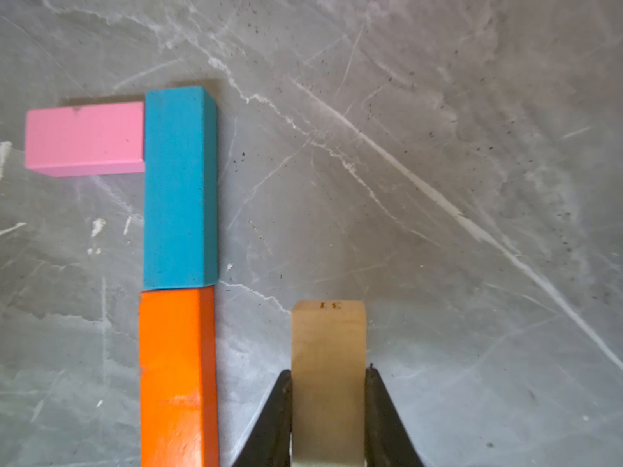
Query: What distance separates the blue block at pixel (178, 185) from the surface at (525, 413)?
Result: Best guess: 19.2 centimeters.
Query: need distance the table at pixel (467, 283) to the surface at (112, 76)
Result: roughly 21.9 centimeters
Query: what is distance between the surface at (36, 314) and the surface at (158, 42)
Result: approx 15.3 centimeters
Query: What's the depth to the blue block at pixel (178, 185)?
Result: Maybe 12.8 centimeters.
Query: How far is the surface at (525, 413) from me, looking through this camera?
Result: Its depth is about 11.8 centimeters.
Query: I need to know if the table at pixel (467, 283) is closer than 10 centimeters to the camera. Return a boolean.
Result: false
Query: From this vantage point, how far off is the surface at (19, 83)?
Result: 16.0 centimeters or so.
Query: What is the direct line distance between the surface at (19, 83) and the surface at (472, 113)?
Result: Best guess: 25.3 centimeters.
